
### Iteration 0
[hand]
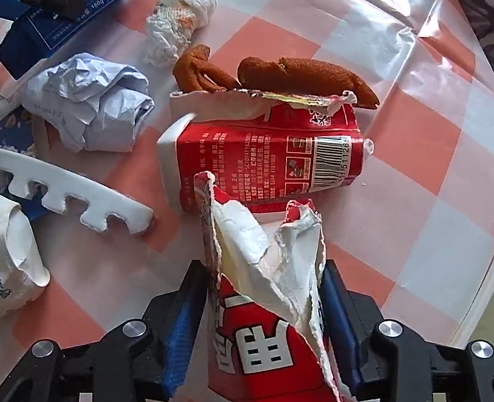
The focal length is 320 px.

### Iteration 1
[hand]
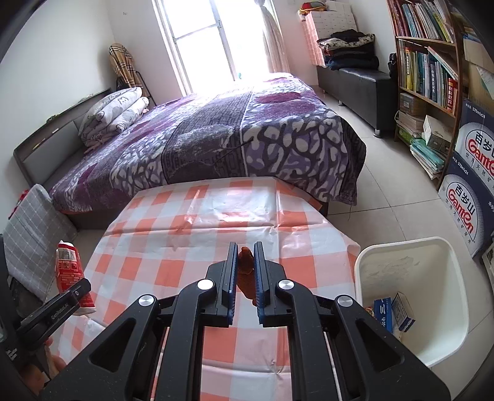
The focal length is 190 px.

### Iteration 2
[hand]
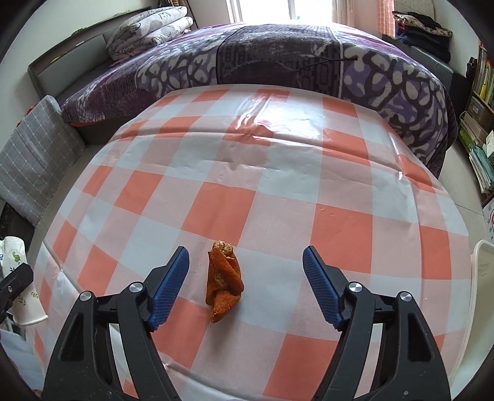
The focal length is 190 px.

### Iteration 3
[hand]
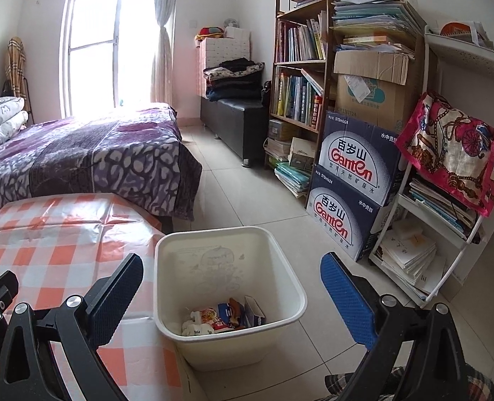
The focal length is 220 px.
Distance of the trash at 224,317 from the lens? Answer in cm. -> Approximately 47.9cm.
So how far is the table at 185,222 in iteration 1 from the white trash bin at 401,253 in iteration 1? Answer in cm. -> Approximately 42.6cm.
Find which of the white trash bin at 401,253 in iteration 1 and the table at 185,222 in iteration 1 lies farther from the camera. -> The table.
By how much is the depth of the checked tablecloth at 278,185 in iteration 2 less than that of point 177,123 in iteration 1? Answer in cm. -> 49.1cm.
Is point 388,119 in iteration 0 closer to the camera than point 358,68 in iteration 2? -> Yes.
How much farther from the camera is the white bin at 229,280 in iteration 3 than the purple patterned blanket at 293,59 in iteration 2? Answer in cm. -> 21.4cm.
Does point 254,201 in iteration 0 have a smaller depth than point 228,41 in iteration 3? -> Yes.
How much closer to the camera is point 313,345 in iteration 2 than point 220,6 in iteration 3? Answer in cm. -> 173.5cm.
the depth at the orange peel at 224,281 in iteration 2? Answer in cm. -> Approximately 11.7cm.
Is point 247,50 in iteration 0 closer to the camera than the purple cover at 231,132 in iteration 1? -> Yes.
